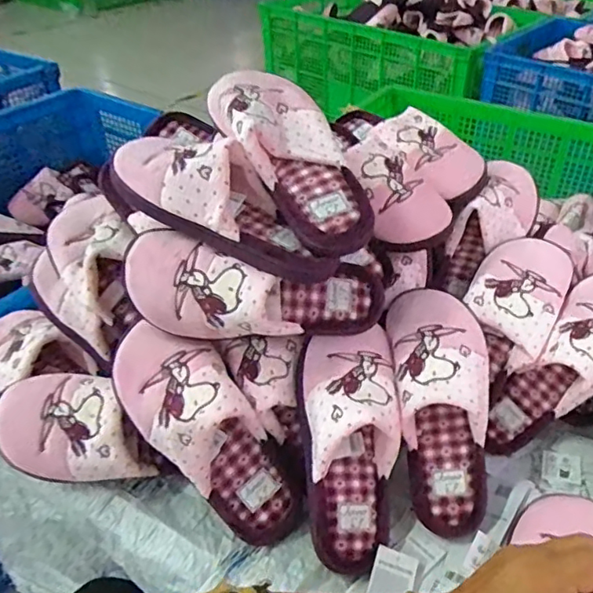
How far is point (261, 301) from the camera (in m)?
0.48
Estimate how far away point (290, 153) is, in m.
0.51
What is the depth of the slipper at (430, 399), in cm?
55.8
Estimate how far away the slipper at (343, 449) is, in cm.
53.1
